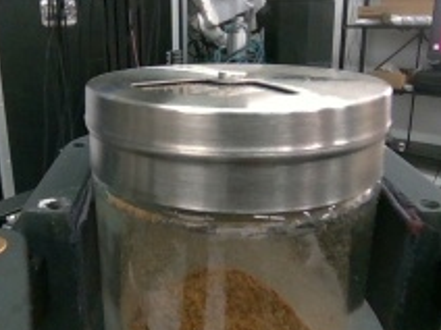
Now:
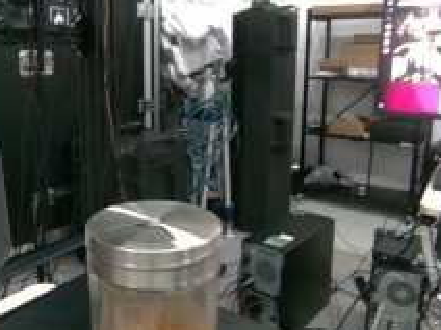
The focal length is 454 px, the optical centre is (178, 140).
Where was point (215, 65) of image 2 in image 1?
[246, 14]
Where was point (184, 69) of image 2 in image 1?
[213, 19]
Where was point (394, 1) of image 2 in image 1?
out of view
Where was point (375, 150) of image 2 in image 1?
[417, 104]
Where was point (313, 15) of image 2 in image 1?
out of view
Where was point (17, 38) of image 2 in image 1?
out of view
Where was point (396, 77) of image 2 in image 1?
out of view
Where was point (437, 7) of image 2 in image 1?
out of view
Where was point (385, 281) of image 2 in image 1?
hidden
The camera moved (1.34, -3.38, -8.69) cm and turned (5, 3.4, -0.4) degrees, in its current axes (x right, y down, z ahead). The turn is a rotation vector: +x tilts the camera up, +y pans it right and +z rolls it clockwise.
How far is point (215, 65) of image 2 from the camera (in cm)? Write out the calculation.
Match in image 1: (246, 14)
Lens distortion: small
Without the rotation = (246, 14) rotated by (-5, -3.4, 0.4) degrees = (218, 57)
Shift in y = 57 − 65 = -8 px, too small to triangulate
Depth by eye ≈ 253.0 cm
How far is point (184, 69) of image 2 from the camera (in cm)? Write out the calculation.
Match in image 1: (213, 19)
Lens distortion: small
Without the rotation = (213, 19) rotated by (-5, -3.4, 0.4) degrees = (186, 61)
Shift in y = 61 − 69 = -8 px, too small to triangulate
Depth by eye ≈ 256.5 cm
